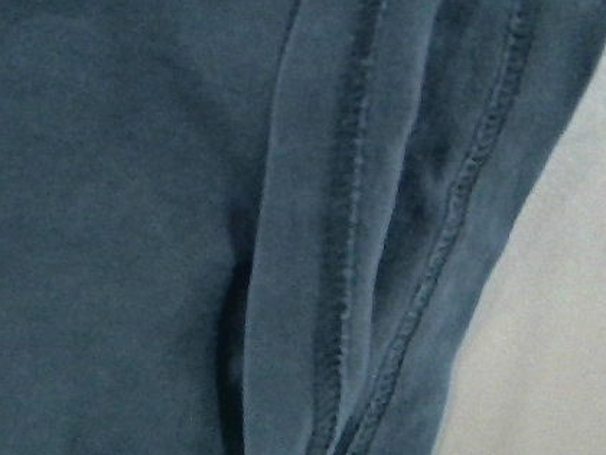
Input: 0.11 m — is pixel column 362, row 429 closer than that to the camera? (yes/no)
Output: no
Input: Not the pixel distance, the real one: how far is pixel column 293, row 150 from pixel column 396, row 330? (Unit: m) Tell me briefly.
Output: It's about 0.049 m.
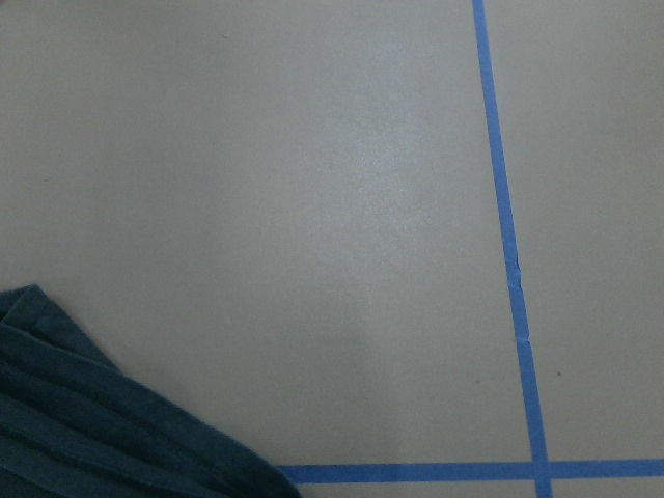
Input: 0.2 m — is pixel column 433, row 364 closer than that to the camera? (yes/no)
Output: no
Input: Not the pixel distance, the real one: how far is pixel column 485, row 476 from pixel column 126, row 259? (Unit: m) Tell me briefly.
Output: It's about 0.263 m.
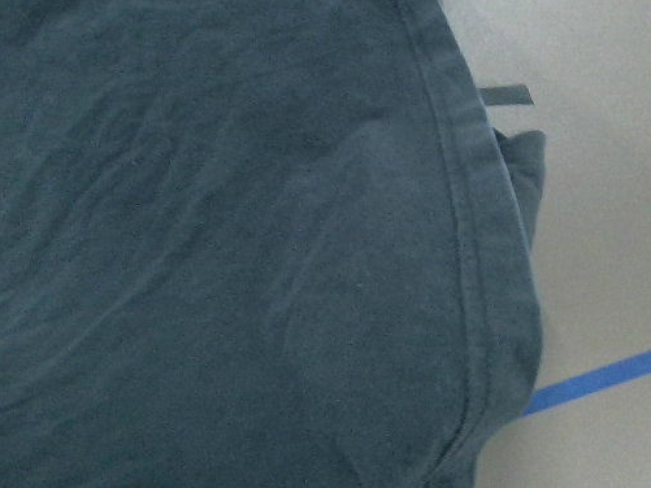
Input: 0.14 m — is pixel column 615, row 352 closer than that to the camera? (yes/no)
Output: no
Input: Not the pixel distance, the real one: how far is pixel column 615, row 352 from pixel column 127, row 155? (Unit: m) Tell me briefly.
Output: It's about 0.264 m.
